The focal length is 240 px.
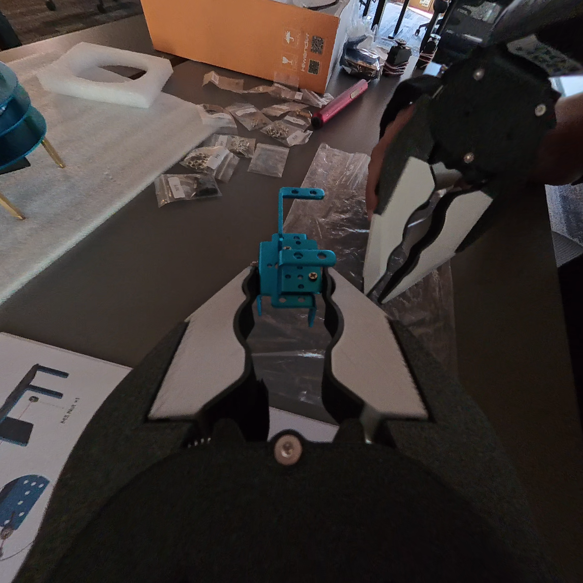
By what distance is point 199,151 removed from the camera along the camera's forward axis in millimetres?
280

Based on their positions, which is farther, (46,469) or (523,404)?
(523,404)

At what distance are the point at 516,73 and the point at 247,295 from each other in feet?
0.652

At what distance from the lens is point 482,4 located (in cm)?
146.6

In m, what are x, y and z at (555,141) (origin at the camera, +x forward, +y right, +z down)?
(0.304, 0.329, -0.187)

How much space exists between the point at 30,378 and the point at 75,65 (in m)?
0.395

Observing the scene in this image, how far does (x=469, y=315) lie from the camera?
0.735ft

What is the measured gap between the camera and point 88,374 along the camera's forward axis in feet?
0.524

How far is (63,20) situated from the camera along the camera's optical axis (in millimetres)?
2084

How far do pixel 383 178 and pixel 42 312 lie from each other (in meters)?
0.258

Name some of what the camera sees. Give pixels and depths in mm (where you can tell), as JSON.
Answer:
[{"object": "orange cardboard box", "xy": [240, 41], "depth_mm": 360}, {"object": "slim red screwdriver handle", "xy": [340, 102], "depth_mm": 357}, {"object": "blue anodised metal bracket assembly", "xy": [291, 268], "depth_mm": 128}, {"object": "cut-out", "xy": [104, 74], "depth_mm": 333}, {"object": "dark grey tabletop", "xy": [126, 268], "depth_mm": 201}, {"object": "flat clear plastic bag", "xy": [331, 202]}]

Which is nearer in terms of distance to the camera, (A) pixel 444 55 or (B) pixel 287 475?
(B) pixel 287 475

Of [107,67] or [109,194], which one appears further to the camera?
[107,67]

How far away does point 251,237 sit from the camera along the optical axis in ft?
0.771

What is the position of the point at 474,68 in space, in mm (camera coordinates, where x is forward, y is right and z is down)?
(142, 106, -129)

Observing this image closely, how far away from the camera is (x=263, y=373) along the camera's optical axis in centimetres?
17.5

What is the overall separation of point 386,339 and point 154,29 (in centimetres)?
56.1

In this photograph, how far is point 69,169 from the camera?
0.240 metres
